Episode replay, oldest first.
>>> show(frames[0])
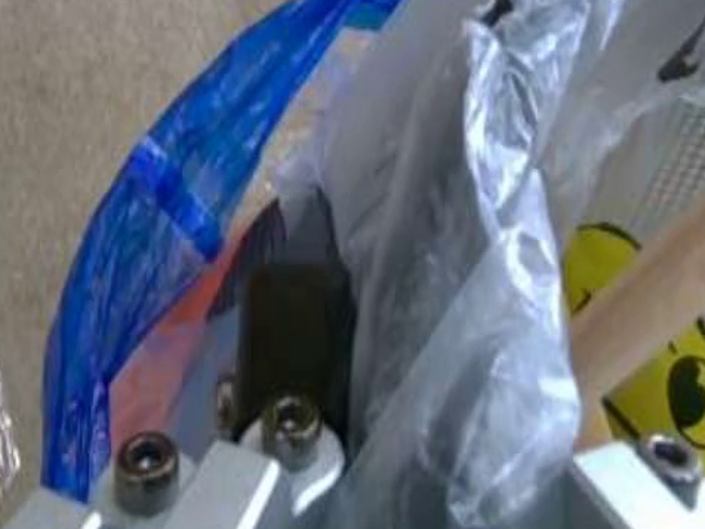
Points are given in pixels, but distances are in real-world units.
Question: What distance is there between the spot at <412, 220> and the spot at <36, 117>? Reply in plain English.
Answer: I'd say 44 cm.

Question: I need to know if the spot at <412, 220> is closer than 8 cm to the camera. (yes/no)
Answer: No

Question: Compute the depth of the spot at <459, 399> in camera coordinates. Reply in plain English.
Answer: It's about 11 cm away.

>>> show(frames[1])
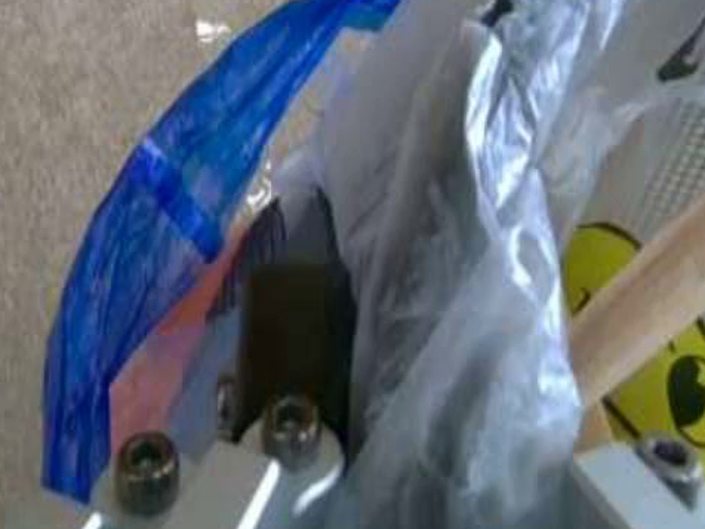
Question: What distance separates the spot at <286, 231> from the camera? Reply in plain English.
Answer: I'd estimate 16 cm.

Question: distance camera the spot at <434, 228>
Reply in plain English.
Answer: About 13 cm.

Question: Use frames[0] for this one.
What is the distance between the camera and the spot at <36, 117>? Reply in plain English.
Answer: Looks like 49 cm.

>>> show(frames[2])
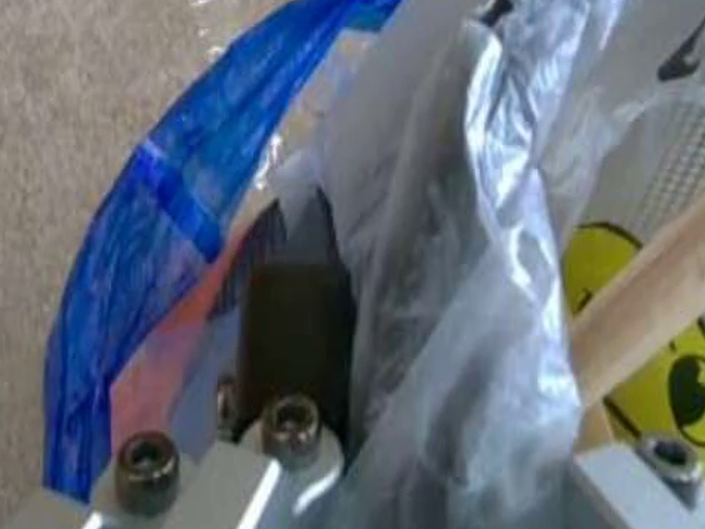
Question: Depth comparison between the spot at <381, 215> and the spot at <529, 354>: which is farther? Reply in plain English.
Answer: Farther: the spot at <381, 215>

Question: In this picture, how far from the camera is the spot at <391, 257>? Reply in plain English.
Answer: It's roughly 13 cm from the lens.

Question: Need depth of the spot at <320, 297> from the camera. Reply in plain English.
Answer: That's 14 cm.

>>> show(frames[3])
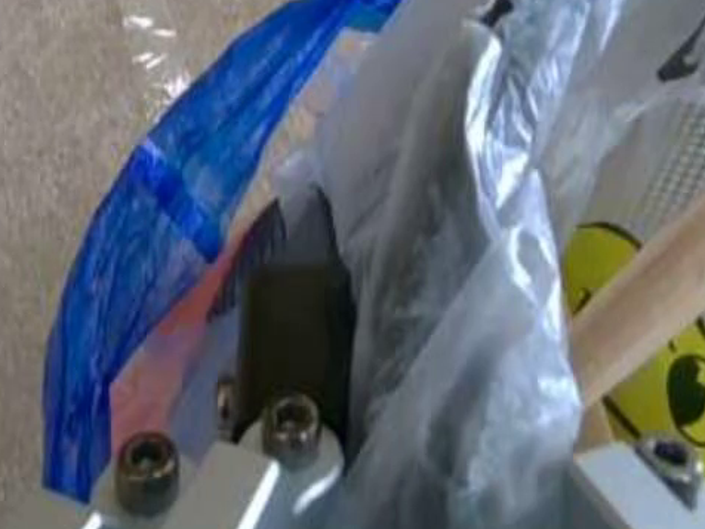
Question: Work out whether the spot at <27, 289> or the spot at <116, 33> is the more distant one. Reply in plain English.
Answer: That's the spot at <116, 33>.

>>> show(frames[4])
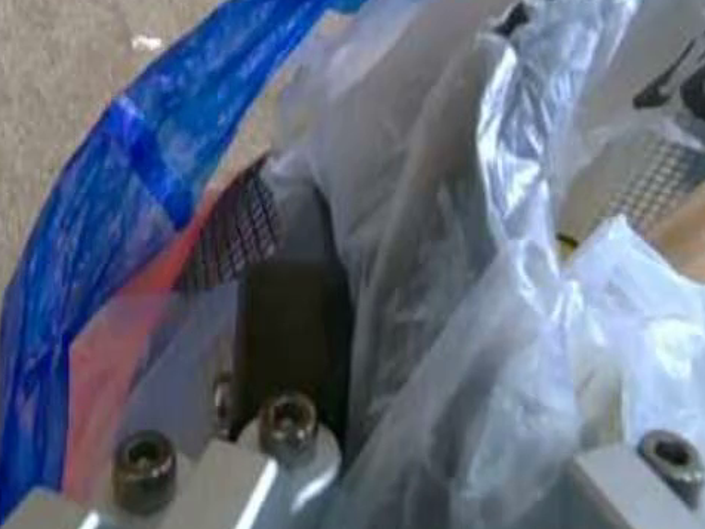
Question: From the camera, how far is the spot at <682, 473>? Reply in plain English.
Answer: Close to 9 cm.

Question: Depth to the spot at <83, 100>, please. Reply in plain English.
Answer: Its depth is about 45 cm.

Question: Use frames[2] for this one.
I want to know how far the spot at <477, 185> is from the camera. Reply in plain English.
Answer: Depth: 13 cm.

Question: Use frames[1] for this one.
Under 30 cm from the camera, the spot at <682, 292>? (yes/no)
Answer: Yes

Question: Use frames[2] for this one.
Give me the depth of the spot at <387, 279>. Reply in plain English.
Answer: I'd say 13 cm.

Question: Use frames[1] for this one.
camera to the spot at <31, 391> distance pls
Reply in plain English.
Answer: Maybe 39 cm.

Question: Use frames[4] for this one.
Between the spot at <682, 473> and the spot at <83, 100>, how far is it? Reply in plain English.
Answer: Estimated: 42 cm.

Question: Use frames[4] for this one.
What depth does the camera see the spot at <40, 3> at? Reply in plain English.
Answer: It's roughly 44 cm from the lens.

